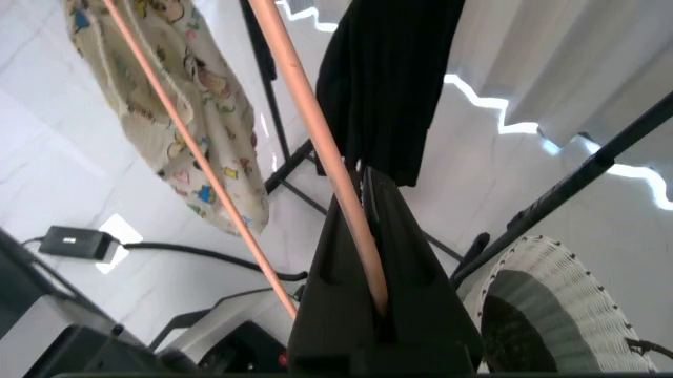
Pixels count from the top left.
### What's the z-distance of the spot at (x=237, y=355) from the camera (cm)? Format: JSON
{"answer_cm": 82.4}

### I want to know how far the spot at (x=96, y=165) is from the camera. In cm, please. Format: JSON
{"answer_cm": 133.0}

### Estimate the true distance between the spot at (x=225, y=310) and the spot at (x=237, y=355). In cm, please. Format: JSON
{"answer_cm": 11.1}

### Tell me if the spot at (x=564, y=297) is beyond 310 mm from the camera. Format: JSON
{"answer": true}

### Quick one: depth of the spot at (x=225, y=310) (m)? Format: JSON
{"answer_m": 0.855}

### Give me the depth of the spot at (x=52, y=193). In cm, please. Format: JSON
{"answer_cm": 129.7}

